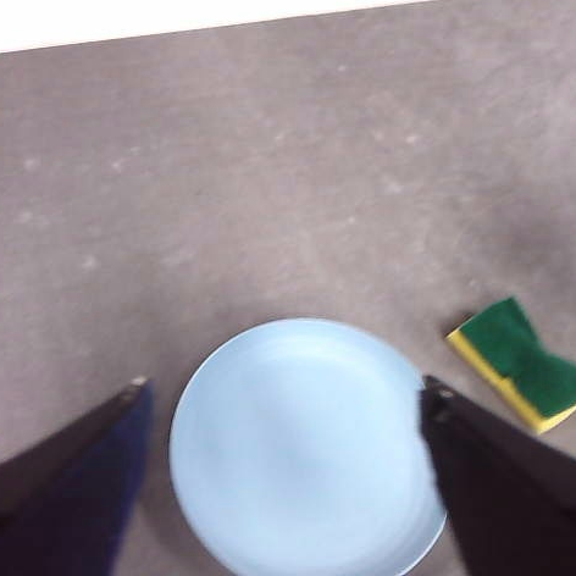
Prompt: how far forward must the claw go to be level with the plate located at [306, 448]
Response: 22.7 centimeters

